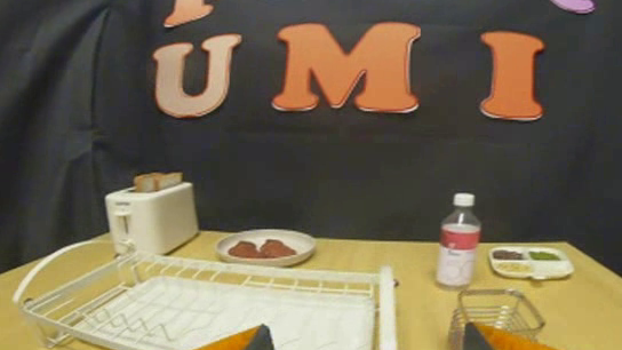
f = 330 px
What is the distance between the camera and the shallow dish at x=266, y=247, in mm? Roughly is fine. 676 millimeters.
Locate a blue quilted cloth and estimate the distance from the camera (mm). No blue quilted cloth in view.
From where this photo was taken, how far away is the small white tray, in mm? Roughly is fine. 513 millimeters.
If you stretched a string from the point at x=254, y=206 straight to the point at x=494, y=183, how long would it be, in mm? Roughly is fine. 590 millimeters.
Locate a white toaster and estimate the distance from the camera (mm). x=151, y=216, 612 millimeters
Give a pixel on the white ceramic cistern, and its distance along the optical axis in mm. White ceramic cistern not found.
